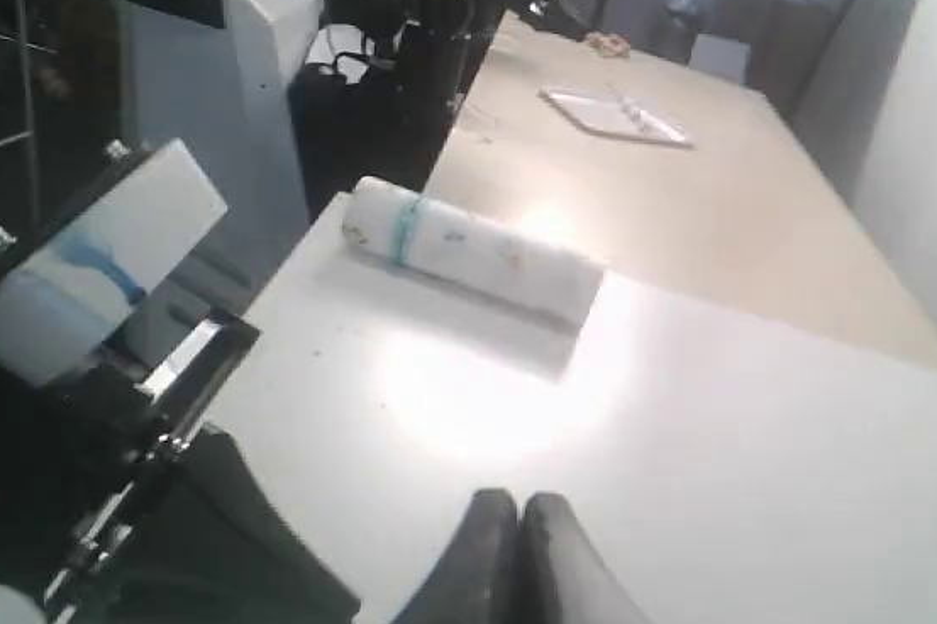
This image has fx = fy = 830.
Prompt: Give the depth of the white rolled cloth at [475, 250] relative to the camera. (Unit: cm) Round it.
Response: ~76 centimeters

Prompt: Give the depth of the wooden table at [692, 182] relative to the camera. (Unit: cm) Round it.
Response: ~134 centimeters

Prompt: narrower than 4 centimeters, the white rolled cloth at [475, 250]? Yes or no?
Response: no

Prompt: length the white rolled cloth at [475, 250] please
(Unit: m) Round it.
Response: ~0.24 meters

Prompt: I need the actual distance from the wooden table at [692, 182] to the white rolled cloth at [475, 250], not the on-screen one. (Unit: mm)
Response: ~677 millimeters

